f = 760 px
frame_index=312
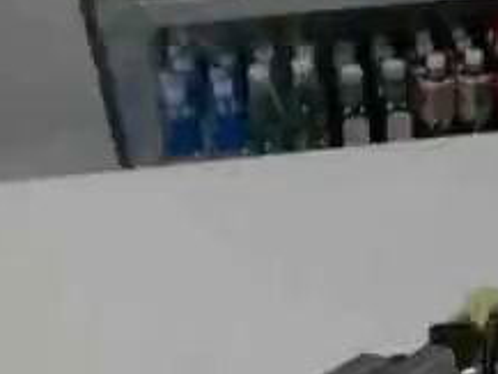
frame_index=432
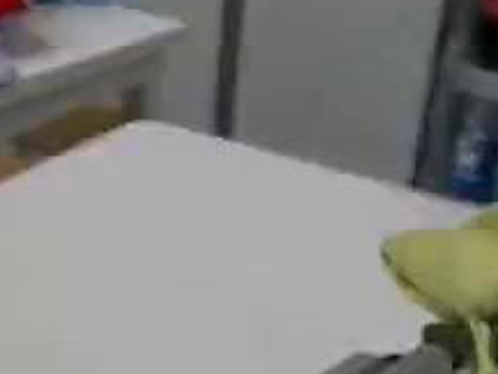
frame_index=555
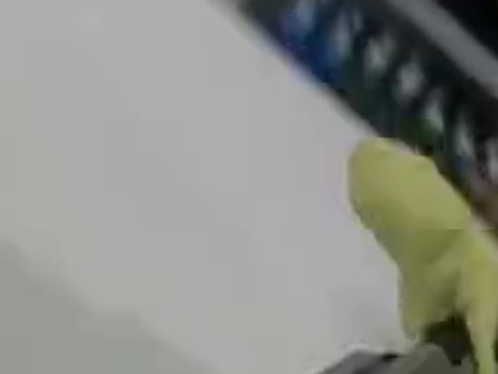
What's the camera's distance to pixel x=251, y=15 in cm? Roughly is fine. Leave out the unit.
127
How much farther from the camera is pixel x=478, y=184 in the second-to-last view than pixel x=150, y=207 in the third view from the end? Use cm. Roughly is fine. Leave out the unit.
78
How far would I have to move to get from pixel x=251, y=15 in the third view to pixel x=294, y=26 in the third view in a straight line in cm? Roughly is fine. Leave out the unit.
9
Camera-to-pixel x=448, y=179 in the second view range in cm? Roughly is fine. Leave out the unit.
136
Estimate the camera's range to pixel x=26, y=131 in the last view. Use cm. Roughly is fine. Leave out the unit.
38
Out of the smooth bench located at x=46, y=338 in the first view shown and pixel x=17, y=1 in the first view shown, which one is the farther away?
pixel x=17, y=1 in the first view shown
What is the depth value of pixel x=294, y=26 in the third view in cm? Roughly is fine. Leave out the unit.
132
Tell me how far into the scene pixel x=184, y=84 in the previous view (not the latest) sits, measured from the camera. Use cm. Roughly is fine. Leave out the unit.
221
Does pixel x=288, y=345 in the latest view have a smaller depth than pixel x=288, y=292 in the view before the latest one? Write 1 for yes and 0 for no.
1
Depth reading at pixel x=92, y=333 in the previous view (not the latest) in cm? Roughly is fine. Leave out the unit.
43
